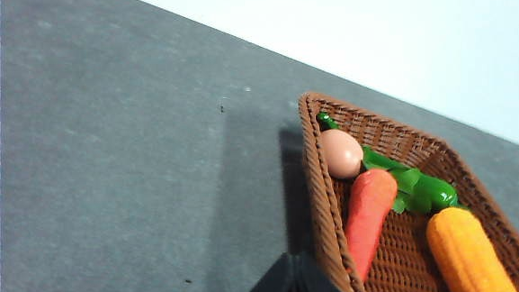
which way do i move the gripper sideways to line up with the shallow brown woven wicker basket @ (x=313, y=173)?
Right.
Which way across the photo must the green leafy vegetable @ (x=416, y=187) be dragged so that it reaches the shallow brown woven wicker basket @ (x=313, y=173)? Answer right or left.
Left.
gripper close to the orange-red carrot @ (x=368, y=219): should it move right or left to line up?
Right.
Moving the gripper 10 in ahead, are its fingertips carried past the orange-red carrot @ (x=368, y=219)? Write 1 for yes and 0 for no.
1
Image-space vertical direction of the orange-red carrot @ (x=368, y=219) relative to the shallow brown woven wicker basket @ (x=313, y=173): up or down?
Down.
